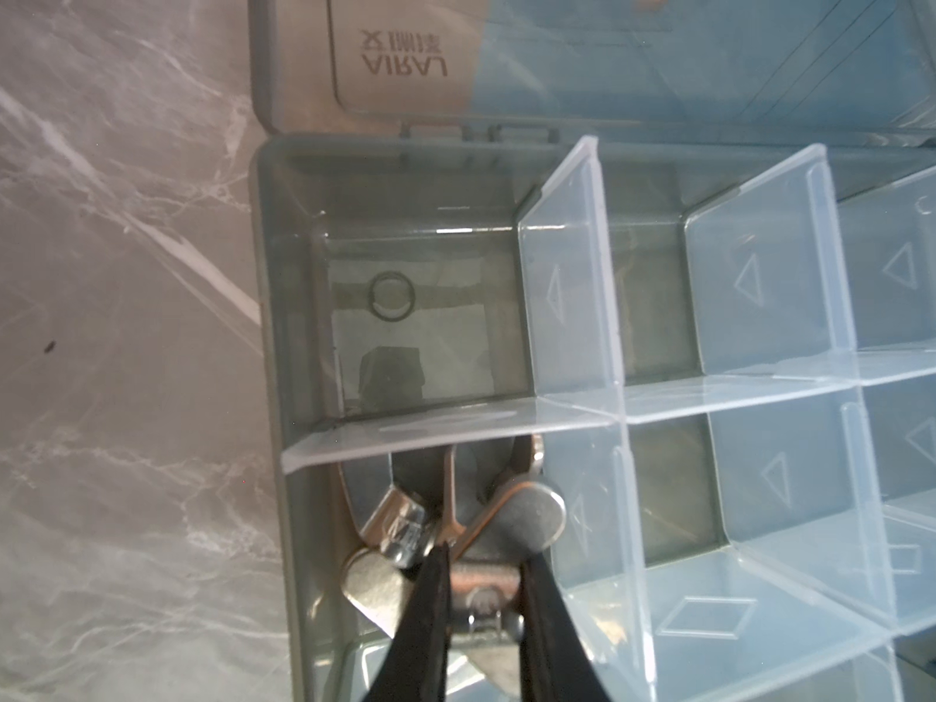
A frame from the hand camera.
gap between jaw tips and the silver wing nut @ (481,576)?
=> Roughly 1.2 centimeters
